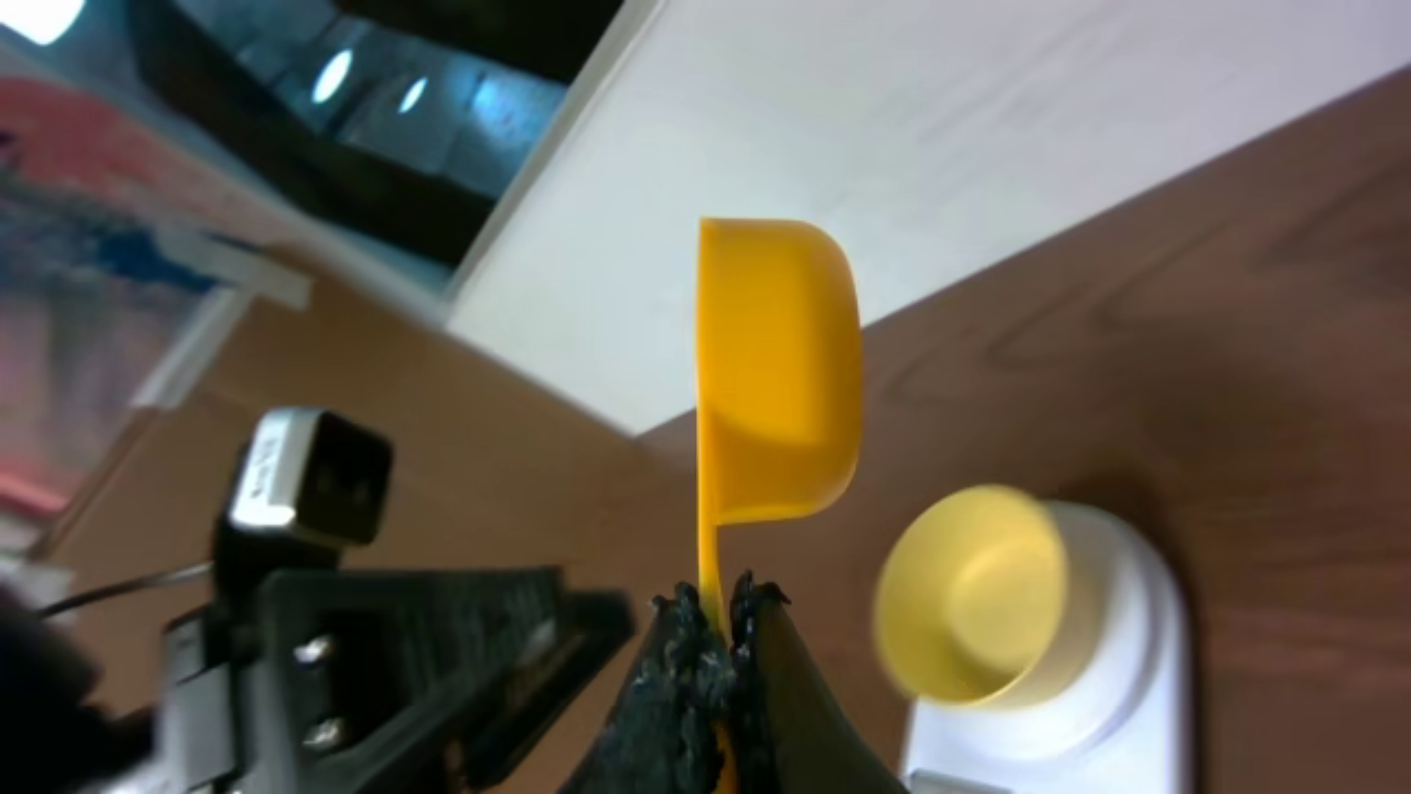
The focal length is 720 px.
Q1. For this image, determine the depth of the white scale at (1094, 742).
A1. 13.3 inches

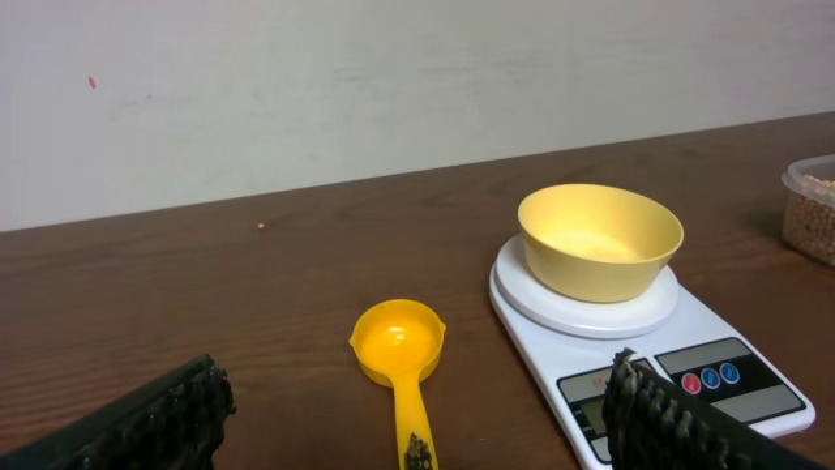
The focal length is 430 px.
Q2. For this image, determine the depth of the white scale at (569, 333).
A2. 11.7 inches

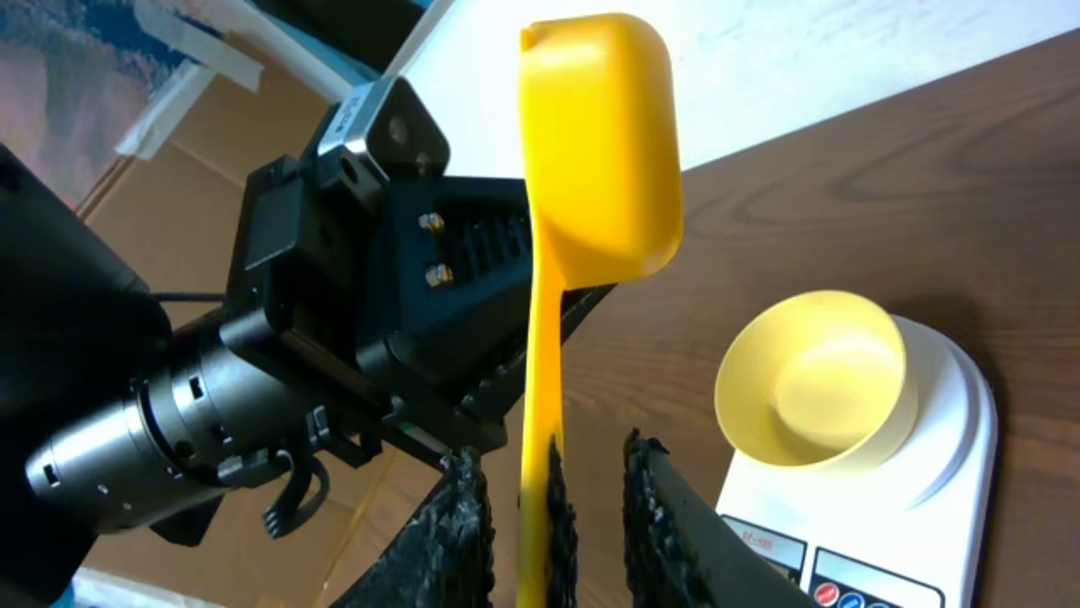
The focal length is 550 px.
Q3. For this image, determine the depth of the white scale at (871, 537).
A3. 12.1 inches

